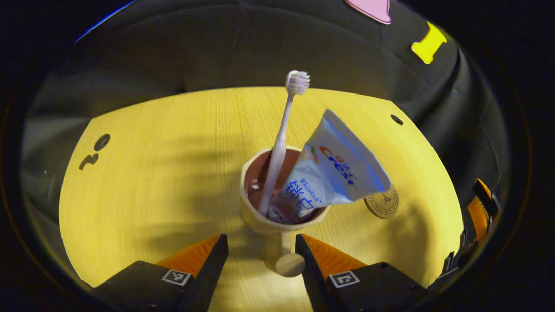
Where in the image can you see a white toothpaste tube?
[335, 167]

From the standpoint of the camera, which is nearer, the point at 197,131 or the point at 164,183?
the point at 164,183

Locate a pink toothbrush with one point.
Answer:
[280,142]

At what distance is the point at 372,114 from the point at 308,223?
0.458m

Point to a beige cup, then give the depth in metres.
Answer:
(264, 222), 0.099 metres

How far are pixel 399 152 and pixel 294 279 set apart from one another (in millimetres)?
398

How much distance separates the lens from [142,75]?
21.0 centimetres

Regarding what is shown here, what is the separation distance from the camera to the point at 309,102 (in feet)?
1.228

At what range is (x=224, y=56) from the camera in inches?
10.19

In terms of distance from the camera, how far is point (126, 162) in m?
0.187

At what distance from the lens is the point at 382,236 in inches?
7.61

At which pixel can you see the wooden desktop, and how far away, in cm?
(153, 182), 18.2 cm

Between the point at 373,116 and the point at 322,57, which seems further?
the point at 373,116

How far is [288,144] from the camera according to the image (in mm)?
276

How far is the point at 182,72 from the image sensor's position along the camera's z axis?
0.258 m

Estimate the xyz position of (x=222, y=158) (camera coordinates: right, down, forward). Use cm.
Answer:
(-8.1, 0.4, 23.2)

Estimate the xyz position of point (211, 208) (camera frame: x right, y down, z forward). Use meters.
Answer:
(-0.083, 0.074, 0.183)

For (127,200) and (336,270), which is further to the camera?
(127,200)

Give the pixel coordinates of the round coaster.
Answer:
(382, 206)

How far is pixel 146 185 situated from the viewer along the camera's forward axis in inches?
6.95

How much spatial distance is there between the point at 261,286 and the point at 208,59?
16.97 inches

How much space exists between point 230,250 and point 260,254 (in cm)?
3.7
